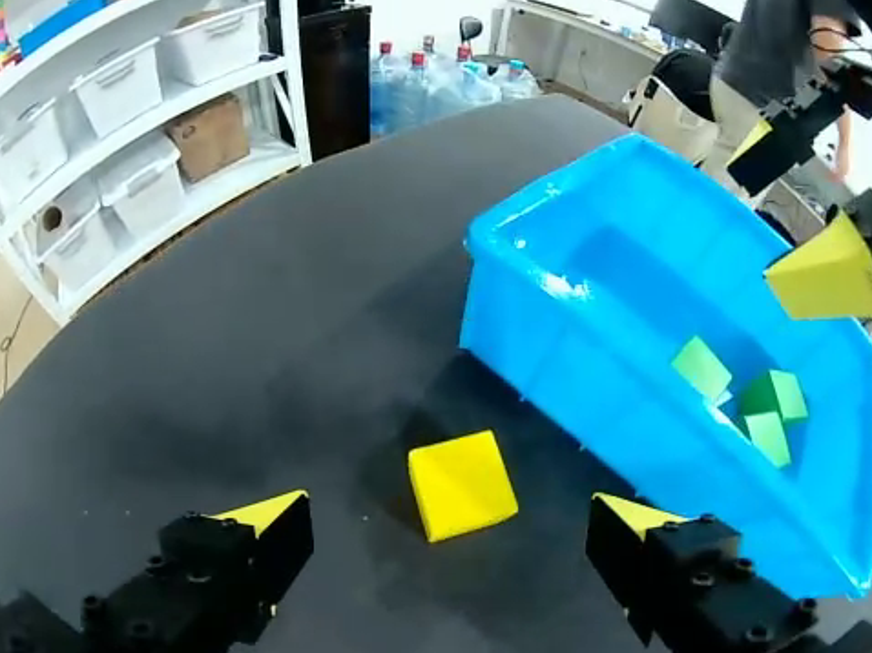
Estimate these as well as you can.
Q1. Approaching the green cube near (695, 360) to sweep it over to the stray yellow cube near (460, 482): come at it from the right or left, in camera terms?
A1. right

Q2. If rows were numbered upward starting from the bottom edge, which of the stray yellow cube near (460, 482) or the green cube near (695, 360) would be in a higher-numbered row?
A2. the green cube

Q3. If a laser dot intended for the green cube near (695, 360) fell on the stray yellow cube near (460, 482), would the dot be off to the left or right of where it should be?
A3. left

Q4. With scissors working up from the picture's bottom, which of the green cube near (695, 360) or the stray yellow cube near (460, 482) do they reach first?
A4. the stray yellow cube

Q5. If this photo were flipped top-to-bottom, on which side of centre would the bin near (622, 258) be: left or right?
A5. right

